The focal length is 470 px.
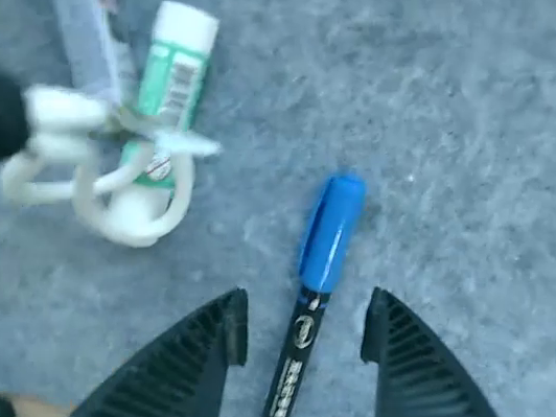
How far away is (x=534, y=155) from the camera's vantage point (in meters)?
0.156

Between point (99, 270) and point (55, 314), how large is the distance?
0.029 m

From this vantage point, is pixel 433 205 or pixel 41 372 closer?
pixel 433 205

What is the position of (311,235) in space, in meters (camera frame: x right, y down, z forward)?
(0.012, 0.010, 0.169)

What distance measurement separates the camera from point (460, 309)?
16.6cm

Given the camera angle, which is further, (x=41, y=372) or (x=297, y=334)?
(x=41, y=372)

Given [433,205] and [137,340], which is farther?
[137,340]

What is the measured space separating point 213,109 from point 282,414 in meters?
0.117

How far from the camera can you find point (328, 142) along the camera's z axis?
0.169m

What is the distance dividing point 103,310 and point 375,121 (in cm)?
13.3

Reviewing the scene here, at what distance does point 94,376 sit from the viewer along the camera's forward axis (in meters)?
0.201

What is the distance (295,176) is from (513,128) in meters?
0.075

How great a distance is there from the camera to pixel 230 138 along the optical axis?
17.7cm

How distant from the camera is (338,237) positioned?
165 mm

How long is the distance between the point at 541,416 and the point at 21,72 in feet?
0.776

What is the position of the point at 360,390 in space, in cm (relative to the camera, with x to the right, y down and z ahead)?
(3.1, 6.9, 17.8)

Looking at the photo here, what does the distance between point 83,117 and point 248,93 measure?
6.5 centimetres

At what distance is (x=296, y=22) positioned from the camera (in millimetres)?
167

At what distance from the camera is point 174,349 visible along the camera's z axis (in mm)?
102

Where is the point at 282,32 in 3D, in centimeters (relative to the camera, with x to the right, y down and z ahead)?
(0.2, -6.2, 16.9)

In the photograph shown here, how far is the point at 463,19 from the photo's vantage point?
0.512ft
